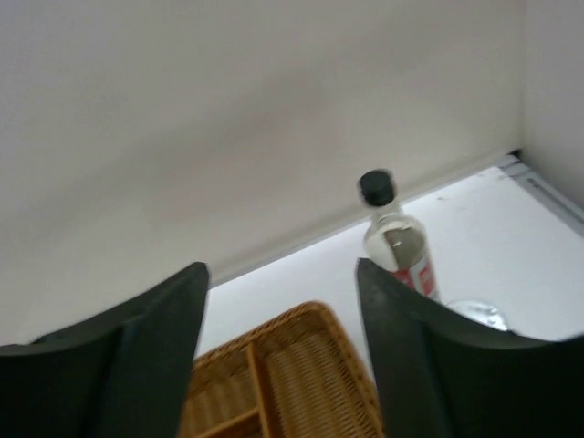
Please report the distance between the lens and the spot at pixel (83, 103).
46.1 centimetres
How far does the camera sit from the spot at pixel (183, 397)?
11.5 centimetres
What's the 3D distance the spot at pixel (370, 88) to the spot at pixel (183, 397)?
49.6 centimetres
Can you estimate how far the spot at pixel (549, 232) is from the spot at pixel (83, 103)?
65.1 centimetres
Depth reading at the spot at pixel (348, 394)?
44.0 centimetres
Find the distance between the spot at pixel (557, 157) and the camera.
54.8 centimetres
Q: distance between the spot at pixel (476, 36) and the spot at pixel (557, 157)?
22.8 centimetres
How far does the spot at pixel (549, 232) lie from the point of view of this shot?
49.2 centimetres
